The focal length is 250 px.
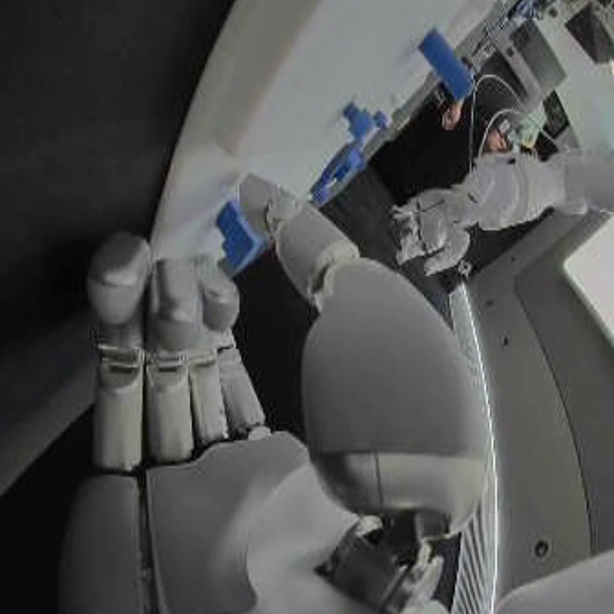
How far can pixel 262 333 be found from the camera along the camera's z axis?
737mm

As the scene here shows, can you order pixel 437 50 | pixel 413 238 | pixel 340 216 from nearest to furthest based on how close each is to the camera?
pixel 437 50, pixel 413 238, pixel 340 216

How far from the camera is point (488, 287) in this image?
2.614 m

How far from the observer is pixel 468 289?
2.944 metres

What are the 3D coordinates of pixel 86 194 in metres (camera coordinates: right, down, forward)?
(-0.060, -0.025, 0.047)

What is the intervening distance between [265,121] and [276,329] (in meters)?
0.729

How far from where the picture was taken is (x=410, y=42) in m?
0.094

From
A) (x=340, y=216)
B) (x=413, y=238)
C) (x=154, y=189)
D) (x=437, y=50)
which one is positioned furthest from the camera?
(x=340, y=216)

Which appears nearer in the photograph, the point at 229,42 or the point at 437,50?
the point at 229,42

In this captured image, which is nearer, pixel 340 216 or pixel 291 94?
pixel 291 94

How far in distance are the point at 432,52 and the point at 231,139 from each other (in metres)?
0.135

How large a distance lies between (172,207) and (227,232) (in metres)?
0.040

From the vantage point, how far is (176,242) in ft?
0.337

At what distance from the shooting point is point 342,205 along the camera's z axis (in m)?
1.605

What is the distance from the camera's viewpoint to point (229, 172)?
3.75 inches

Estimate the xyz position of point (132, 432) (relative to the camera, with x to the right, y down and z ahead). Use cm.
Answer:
(-5.7, 3.5, 6.5)

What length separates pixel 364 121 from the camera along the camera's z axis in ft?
0.331

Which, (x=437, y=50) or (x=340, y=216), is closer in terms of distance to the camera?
(x=437, y=50)

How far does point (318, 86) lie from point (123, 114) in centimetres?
5.9

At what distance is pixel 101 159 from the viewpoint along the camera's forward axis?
1.76 inches

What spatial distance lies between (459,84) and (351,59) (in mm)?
92

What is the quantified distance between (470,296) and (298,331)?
115.81 inches

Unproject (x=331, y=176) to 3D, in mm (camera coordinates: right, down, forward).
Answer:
(30, -116, 259)
